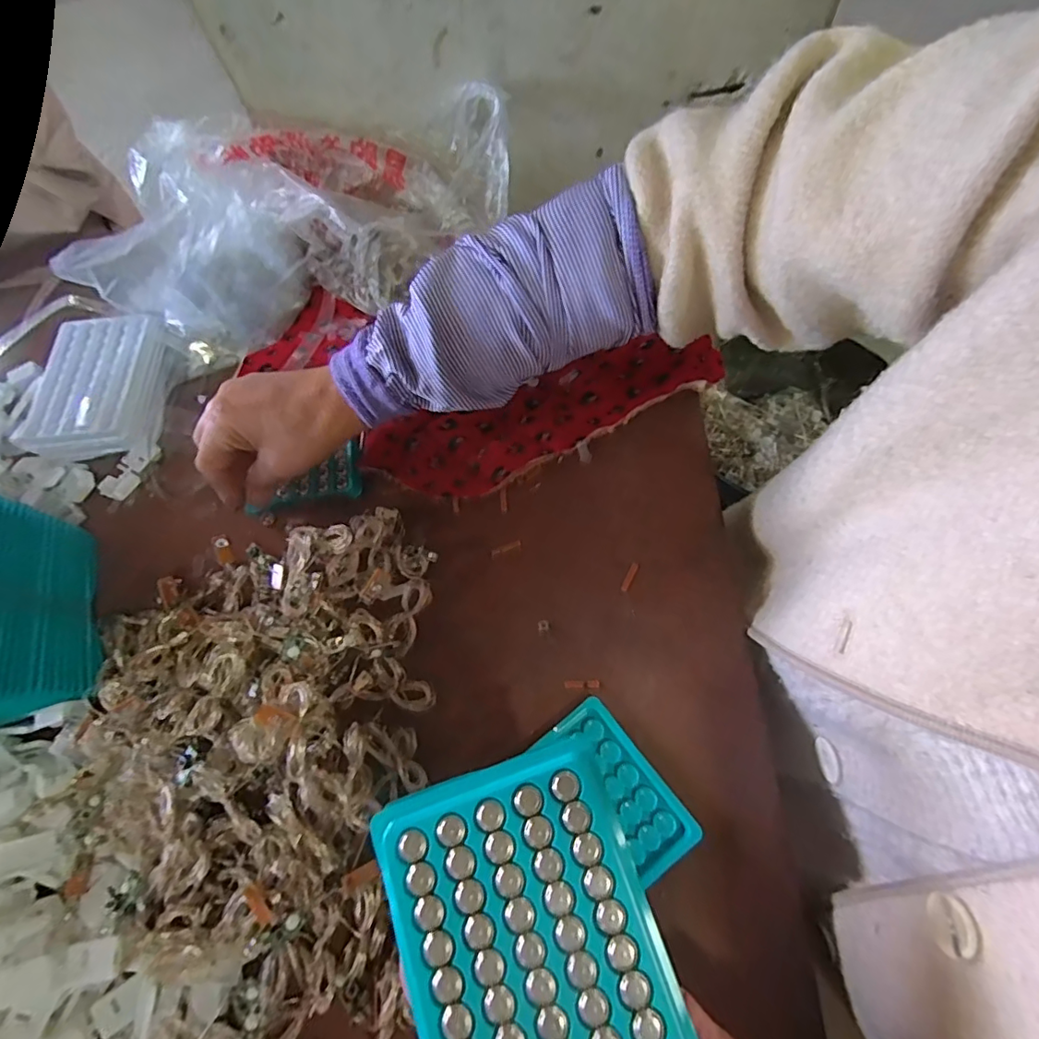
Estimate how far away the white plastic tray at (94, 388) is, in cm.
45.9
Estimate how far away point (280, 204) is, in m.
0.393
